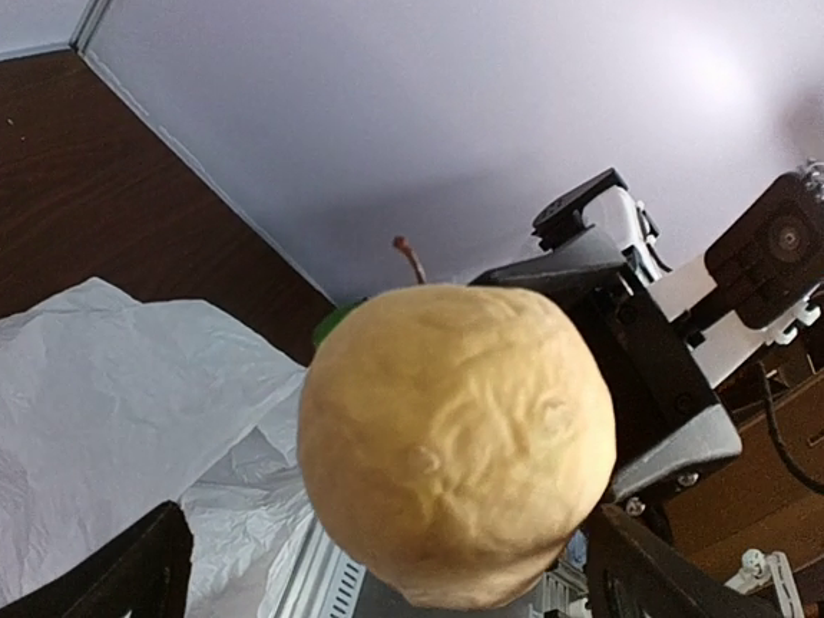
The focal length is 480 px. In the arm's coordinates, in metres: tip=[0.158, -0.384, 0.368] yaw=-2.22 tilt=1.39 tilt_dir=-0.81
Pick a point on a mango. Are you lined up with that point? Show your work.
Mango: at (457, 432)
Where the gripper would land if it went straight down: (388, 538)
Gap right in the picture: about -0.014 m, after correcting for the viewing angle (in raw pixels, the point is right of the landing spot)
Gap up in the picture: about 0.005 m
Picture right, in the arm's axes = (cos(yaw), sin(yaw)) = (cos(-2.22), sin(-2.22)) = (-0.605, -0.797)
Picture up, in the arm's axes = (-sin(yaw), cos(yaw)) = (0.797, -0.605)
Move = gap right * picture right + gap up * picture up = -0.014 * (-0.605, -0.797) + 0.005 * (0.797, -0.605) = (0.012, 0.008) m
New position = tip + move = (0.158, -0.384) + (0.012, 0.008) = (0.170, -0.376) m
Distance to move = sqrt(0.012^2 + 0.008^2) = 0.014 m
Lined up (within 0.02 m)? 0.014 < 0.02, so yes
